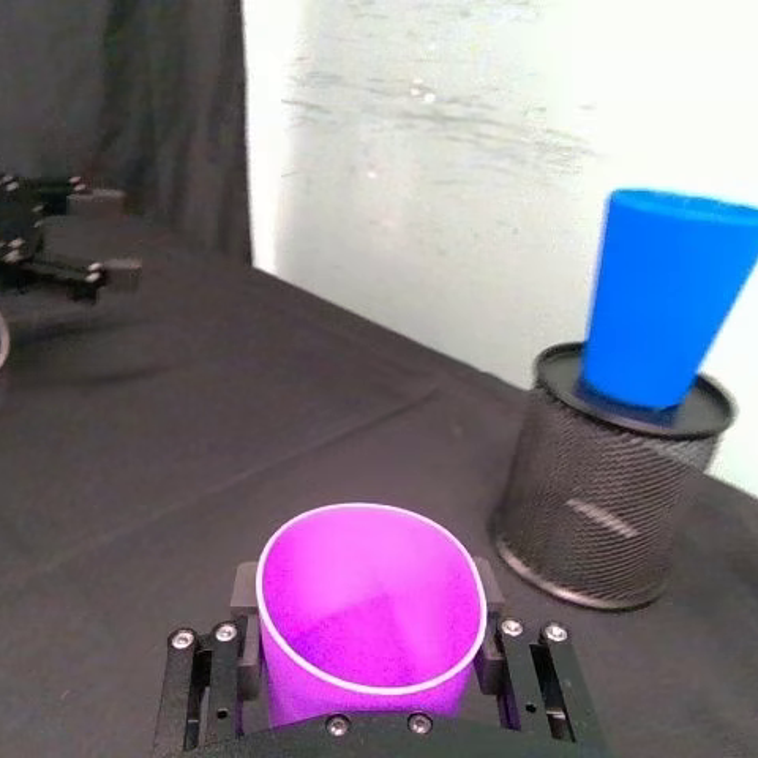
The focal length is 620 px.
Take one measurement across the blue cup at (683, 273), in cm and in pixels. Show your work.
Real span: about 9.0 cm
Edges: (662, 408), (695, 198)
Span in pixels = sqrt((695 - 662)^2 + (408 - 198)^2) = 213 px
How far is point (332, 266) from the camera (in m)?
1.019
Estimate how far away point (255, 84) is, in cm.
102.4
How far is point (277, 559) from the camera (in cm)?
15.5
